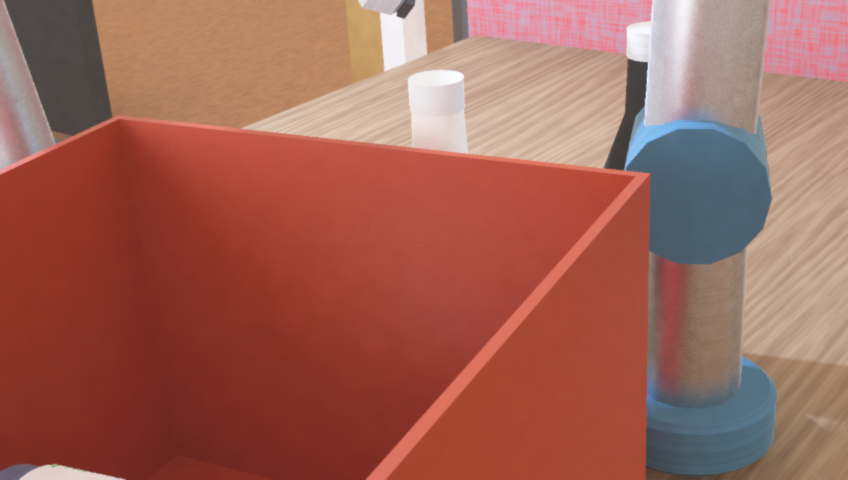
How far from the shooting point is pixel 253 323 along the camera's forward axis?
2.183 feet

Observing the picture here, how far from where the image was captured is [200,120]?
11.326 feet

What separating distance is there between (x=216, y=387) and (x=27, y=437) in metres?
0.117

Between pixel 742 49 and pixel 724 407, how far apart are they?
0.692 ft

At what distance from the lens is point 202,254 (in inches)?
26.08

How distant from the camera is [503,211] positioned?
0.564 meters

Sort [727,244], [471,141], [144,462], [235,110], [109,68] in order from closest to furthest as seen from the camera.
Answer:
1. [727,244]
2. [144,462]
3. [471,141]
4. [235,110]
5. [109,68]

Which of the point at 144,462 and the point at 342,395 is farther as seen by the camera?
the point at 144,462

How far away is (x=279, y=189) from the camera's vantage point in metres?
0.620

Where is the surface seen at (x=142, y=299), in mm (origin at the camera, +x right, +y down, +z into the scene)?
(-162, 34, 689)

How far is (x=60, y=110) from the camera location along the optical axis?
3.380m

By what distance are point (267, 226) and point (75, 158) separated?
106mm

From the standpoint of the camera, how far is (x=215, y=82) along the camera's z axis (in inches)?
150.03

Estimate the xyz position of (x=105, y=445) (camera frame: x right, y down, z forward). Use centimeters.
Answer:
(-18.0, 11.6, 67.7)

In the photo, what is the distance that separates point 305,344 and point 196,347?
0.078 m

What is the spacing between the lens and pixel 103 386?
0.668 metres

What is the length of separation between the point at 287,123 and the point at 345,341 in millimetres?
737

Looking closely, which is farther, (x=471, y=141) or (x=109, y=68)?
(x=109, y=68)

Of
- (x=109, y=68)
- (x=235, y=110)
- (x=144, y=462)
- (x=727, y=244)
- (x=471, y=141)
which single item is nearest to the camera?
(x=727, y=244)

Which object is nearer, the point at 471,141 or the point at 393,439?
the point at 393,439

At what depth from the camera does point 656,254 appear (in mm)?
666

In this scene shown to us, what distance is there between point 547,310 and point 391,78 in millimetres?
1082

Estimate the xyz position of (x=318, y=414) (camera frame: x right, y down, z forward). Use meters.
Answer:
(-0.059, 0.098, 0.670)
